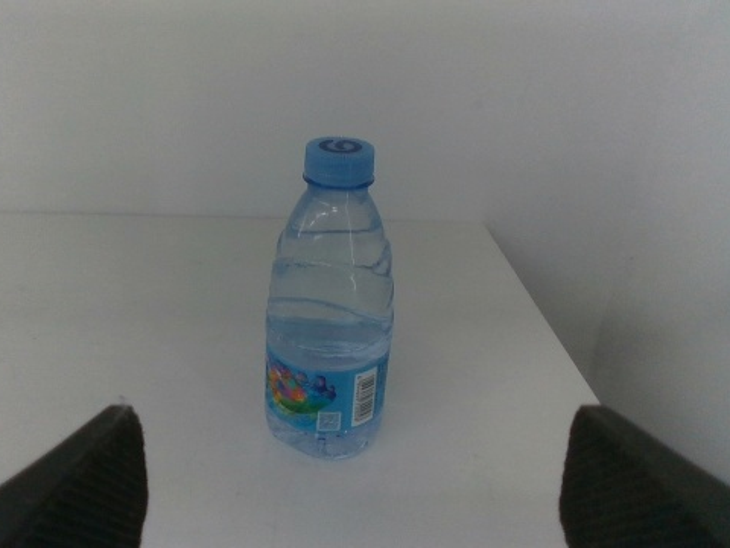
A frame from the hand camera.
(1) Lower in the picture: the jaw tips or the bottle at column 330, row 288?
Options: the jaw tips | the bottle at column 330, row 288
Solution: the jaw tips
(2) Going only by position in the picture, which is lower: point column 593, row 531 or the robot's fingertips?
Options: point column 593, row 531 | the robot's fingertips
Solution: point column 593, row 531
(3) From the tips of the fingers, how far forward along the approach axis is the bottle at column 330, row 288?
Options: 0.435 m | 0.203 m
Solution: 0.203 m
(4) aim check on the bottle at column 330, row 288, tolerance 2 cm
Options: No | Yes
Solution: No
